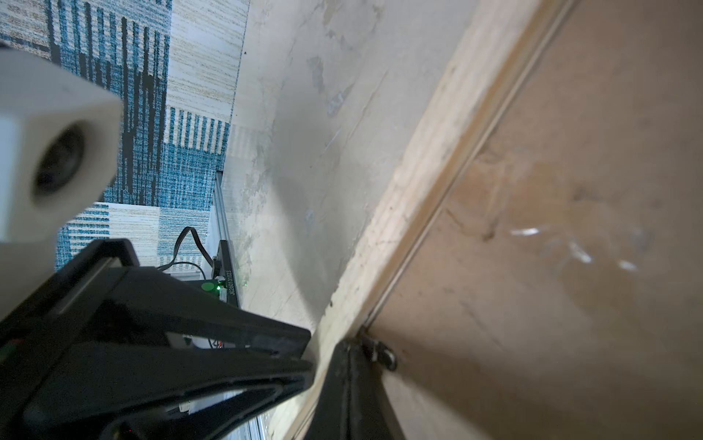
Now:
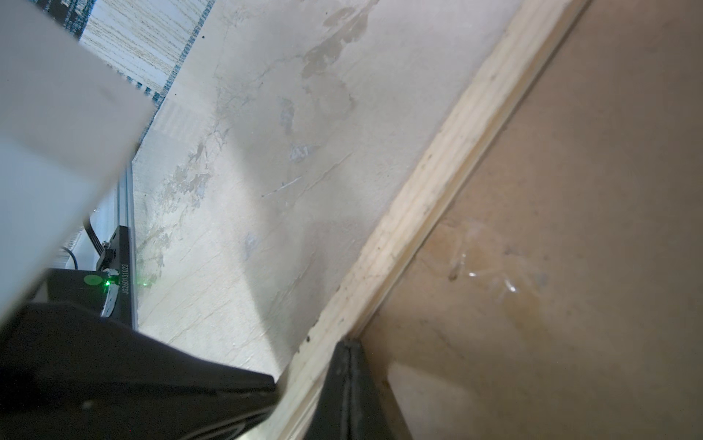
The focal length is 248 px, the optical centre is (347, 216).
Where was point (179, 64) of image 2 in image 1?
[235, 90]
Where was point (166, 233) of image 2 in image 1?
[249, 235]
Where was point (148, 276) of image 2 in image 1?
[244, 276]
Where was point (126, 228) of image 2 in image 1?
[225, 241]
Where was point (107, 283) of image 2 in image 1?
[218, 287]
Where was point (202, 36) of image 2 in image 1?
[244, 53]
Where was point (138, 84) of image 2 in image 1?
[212, 120]
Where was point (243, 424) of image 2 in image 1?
moved
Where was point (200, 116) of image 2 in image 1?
[254, 122]
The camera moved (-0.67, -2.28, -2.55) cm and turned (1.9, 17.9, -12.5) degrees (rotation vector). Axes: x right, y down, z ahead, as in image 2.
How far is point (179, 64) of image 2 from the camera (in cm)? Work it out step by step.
Same point in image 1: (235, 90)
Lens distortion: small, but non-square pixels can throw off triangulation
Estimated depth ≈ 45.6 cm
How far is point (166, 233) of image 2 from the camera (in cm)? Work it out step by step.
Same point in image 1: (249, 235)
Lens distortion: small
Corrected for the turn = (249, 235) rotated by (-1.9, -17.9, 12.5) degrees = (140, 212)
Parallax in x = 140 - 166 = -26 px
Pixels from centre = 140 - 347 = -207 px
Depth = (focal length · move right - pixels from centre · move ahead) / parallax = (248 · (-0.67) - (-207) · (-2.55)) / (-26) = (-166.16 - 527.85) / (-26) = -694.01 / (-26) = 26.7 cm
